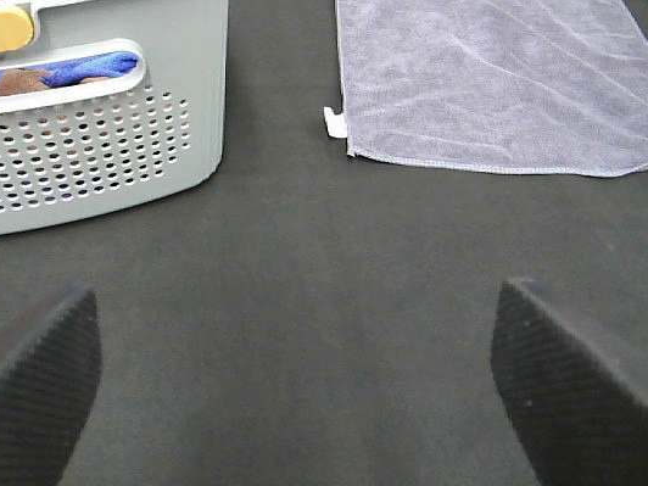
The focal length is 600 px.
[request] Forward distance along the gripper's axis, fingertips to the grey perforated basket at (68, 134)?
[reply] 24.1 cm.
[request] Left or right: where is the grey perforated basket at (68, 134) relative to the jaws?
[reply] Left.
